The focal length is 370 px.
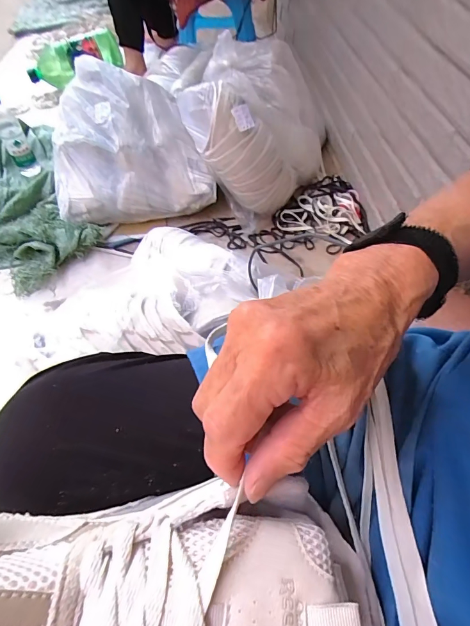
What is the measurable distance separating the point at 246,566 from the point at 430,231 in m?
0.191

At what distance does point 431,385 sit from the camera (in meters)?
0.275

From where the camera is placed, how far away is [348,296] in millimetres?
174

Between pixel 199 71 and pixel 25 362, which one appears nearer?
pixel 25 362

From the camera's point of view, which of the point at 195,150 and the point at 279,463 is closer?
the point at 279,463

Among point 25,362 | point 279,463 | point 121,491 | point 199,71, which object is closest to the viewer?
point 279,463

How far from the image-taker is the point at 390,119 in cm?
81.3

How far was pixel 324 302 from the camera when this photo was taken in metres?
0.168

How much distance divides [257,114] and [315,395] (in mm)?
869

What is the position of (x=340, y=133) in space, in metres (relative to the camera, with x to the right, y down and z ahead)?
(0.311, -0.530, 1.095)

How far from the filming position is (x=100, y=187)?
3.077 ft

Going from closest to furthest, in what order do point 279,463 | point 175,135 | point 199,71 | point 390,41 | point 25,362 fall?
point 279,463, point 25,362, point 390,41, point 175,135, point 199,71

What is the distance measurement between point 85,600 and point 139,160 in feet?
3.167

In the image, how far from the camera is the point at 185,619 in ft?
0.470

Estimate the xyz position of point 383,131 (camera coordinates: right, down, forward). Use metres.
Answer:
(0.341, -0.417, 0.852)

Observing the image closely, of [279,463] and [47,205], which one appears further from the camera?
[47,205]

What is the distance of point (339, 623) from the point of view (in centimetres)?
15.0

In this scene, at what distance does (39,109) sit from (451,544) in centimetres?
182.4

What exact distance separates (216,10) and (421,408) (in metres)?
2.138

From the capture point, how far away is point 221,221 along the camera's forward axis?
40.60 inches

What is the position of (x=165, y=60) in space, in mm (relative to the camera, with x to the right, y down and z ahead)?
(-229, -834, 1224)

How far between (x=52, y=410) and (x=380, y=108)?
0.943m

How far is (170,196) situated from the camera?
38.56 inches
